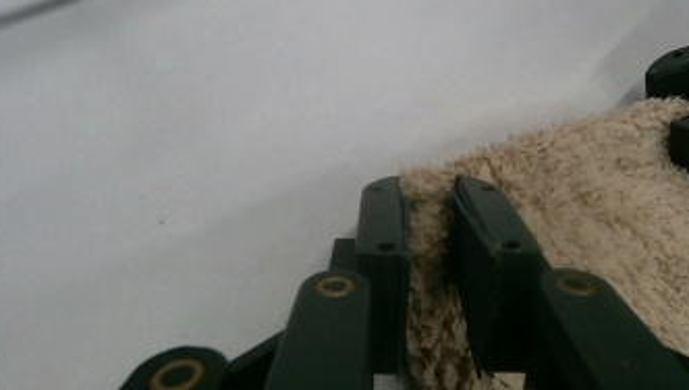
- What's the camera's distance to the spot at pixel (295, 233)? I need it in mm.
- 112 millimetres.
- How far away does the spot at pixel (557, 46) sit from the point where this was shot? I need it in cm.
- 15.7 centimetres.
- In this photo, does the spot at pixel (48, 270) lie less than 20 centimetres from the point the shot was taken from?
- Yes.
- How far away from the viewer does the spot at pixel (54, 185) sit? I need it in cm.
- 10.4 centimetres.
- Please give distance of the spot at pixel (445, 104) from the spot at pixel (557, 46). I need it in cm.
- 5.8 centimetres.
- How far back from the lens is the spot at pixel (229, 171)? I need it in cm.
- 11.4 centimetres.
